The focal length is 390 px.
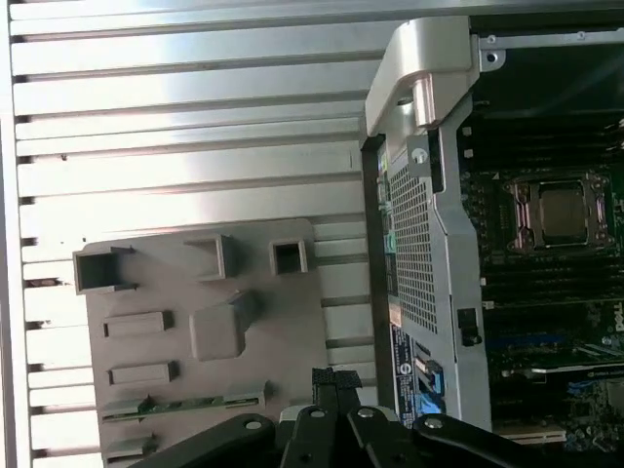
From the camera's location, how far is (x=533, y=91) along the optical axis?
302 mm

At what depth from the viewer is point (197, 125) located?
0.373 metres

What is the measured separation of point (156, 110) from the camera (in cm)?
37.2

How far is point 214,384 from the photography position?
35.6 cm

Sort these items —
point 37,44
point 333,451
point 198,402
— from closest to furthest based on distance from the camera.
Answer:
point 333,451 → point 198,402 → point 37,44

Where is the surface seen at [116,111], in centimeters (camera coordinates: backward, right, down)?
(-37.2, -18.8, -12.4)

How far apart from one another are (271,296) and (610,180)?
0.338m

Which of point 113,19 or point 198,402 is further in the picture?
point 113,19

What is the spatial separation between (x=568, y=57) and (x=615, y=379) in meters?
0.291

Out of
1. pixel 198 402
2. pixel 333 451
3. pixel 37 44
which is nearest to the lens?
pixel 333 451

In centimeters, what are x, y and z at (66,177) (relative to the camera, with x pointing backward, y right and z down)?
(-36.9, -23.5, -6.0)

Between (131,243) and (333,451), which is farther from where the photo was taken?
(131,243)

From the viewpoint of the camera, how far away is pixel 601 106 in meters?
0.347

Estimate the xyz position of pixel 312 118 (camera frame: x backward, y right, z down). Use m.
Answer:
(-0.375, 0.002, -0.118)

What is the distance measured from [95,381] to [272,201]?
0.235 meters

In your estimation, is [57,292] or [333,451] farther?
[57,292]

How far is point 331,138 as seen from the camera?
375 mm

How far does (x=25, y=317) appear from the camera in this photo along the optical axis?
1.192 feet

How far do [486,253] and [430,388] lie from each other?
0.547 feet

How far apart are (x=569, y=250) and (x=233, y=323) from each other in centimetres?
31.6

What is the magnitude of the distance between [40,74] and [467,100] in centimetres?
39.5

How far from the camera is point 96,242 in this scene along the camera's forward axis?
361 millimetres

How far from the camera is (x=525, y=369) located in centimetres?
28.8
